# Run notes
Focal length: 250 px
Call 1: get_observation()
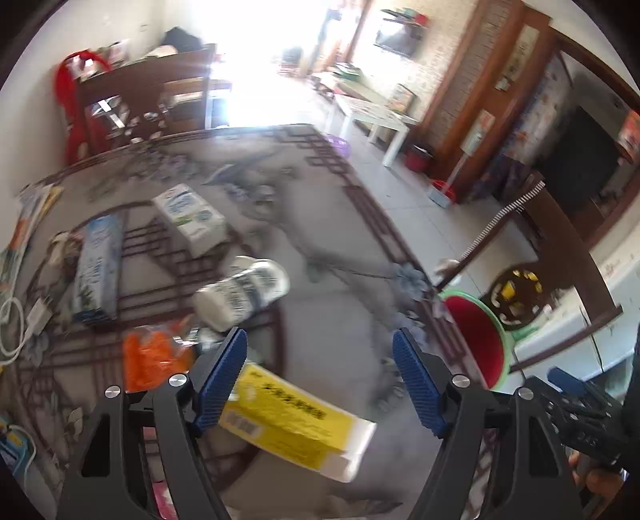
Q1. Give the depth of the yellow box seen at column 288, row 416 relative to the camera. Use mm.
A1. 173

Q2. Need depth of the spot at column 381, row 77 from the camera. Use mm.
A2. 2369

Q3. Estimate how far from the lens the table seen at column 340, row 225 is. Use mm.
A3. 379

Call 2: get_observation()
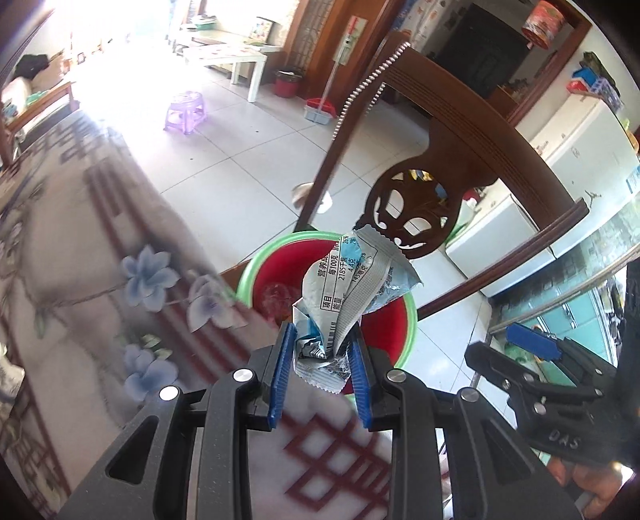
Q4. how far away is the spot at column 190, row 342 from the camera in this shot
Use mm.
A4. 170

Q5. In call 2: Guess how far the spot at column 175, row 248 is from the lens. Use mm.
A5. 199

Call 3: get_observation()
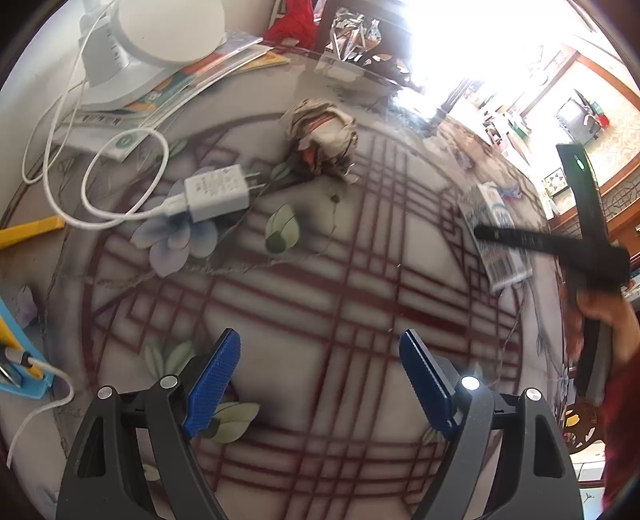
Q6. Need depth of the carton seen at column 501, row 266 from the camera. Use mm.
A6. 193

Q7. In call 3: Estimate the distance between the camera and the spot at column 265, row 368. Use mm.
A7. 138

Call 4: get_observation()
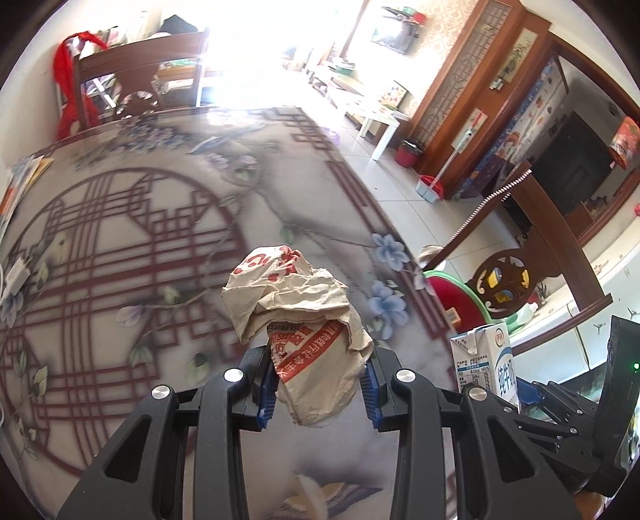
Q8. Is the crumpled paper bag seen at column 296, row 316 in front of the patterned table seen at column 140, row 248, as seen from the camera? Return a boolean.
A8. True

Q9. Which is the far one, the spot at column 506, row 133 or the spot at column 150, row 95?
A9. spot at column 506, row 133

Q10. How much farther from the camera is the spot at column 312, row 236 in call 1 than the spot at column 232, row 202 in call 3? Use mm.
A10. 194

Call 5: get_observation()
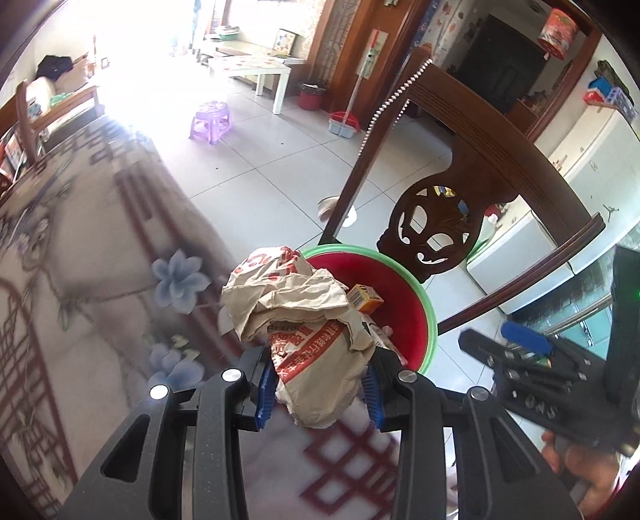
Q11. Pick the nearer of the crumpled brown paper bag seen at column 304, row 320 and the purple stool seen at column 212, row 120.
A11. crumpled brown paper bag

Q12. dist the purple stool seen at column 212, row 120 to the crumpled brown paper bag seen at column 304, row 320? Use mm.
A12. 1715

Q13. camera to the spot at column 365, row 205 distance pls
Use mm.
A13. 1417

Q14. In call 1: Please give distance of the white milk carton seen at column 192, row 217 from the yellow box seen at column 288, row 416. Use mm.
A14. 246

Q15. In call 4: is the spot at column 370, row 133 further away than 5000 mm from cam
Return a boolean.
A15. False

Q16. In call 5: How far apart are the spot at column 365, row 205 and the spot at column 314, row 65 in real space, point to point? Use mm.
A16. 1591

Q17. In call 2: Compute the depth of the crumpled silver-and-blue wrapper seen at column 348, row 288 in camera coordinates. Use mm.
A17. 106

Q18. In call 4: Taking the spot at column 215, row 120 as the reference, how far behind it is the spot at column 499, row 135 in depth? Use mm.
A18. 1075

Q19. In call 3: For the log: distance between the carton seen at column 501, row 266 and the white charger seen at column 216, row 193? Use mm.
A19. 255

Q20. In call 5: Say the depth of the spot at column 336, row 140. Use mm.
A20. 1726

